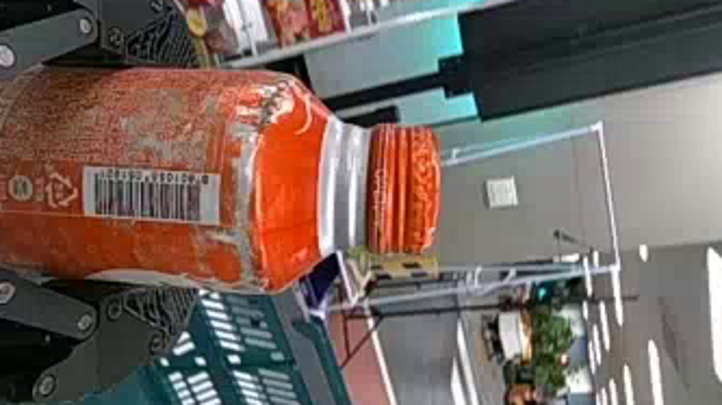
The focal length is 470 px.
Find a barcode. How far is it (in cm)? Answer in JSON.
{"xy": [129, 193], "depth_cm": 11.4}
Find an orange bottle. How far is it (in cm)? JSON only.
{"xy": [181, 178], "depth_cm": 11.2}
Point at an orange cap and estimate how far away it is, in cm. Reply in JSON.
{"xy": [404, 172], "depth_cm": 12.4}
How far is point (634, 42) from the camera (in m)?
1.155
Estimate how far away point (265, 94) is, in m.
0.119
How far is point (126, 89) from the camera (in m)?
0.125
